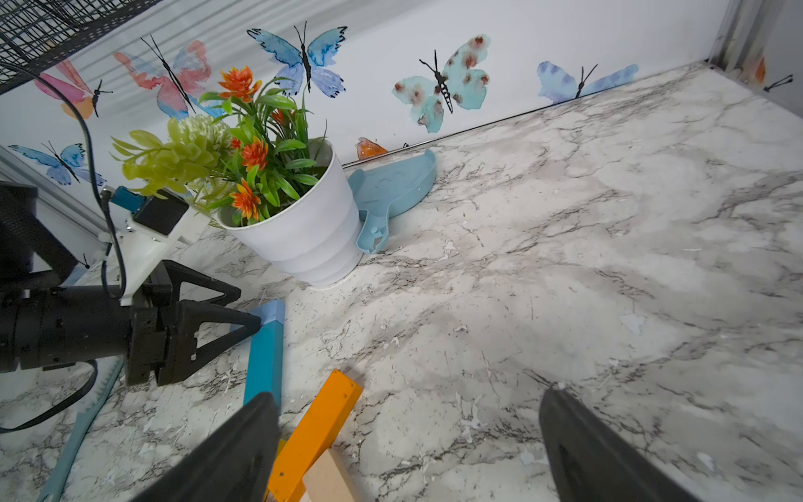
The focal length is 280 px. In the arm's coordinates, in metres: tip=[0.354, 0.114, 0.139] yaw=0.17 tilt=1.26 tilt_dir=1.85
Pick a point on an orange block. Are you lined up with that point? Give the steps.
Orange block: pixel (313, 436)
Spot straight below the gripper: (466, 476)
Error right in the image ≈ -0.114 m
Error up in the image ≈ 0.026 m
Image right, in the arm's axes = (cos(yaw), sin(yaw)) = (cos(0.17), sin(0.17)) = (0.986, 0.169)
Image up, in the arm's axes = (-sin(yaw), cos(yaw)) = (-0.169, 0.986)
Move = error right × image right + error up × image up = -0.114 × (0.986, 0.169) + 0.026 × (-0.169, 0.986) = (-0.117, 0.006) m
Goal = tip + move = (0.354, 0.114) + (-0.117, 0.006) = (0.237, 0.120) m
Length of the move = √((-0.117)² + 0.006²) = 0.117 m
Lined up (within 0.02 m)? 0.117 ≥ 0.02, so no
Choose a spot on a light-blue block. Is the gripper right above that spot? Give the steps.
Light-blue block: pixel (263, 379)
Spot straight below the gripper: (466, 476)
Error right in the image ≈ -0.178 m
Error up in the image ≈ 0.072 m
Image right, in the arm's axes = (cos(yaw), sin(yaw)) = (cos(0.17), sin(0.17)) = (0.986, 0.169)
Image up, in the arm's axes = (-sin(yaw), cos(yaw)) = (-0.169, 0.986)
Move = error right × image right + error up × image up = -0.178 × (0.986, 0.169) + 0.072 × (-0.169, 0.986) = (-0.188, 0.041) m
Goal = tip + move = (0.354, 0.114) + (-0.188, 0.041) = (0.166, 0.155) m
Length of the move = √((-0.188)² + 0.041²) = 0.192 m
Lined up (within 0.02 m)? 0.192 ≥ 0.02, so no
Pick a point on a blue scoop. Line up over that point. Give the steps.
Blue scoop: pixel (389, 189)
Spot straight below the gripper: (466, 476)
Error right in the image ≈ -0.063 m
Error up in the image ≈ 0.313 m
Image right, in the arm's axes = (cos(yaw), sin(yaw)) = (cos(0.17), sin(0.17)) = (0.986, 0.169)
Image up, in the arm's axes = (-sin(yaw), cos(yaw)) = (-0.169, 0.986)
Move = error right × image right + error up × image up = -0.063 × (0.986, 0.169) + 0.313 × (-0.169, 0.986) = (-0.115, 0.298) m
Goal = tip + move = (0.354, 0.114) + (-0.115, 0.298) = (0.239, 0.412) m
Length of the move = √((-0.115)² + 0.298²) = 0.319 m
Lined up already (within 0.02 m)? 0.319 ≥ 0.02, so no
